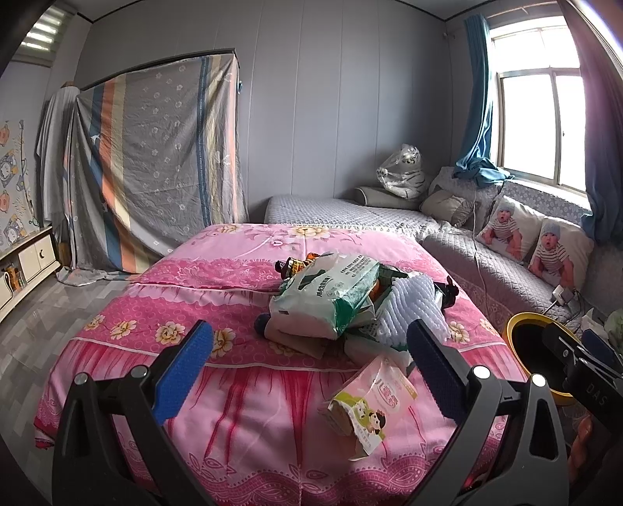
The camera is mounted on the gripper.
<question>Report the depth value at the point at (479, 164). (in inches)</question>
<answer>about 61.1 inches</answer>
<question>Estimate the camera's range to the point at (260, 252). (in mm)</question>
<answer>about 593 millimeters</answer>
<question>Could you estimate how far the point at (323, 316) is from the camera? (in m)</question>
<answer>about 0.250 meters</answer>
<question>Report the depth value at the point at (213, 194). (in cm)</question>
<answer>about 152.3 centimeters</answer>
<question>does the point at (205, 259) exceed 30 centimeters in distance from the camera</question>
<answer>yes</answer>
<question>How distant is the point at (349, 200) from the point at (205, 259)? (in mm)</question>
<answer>about 1858 millimeters</answer>
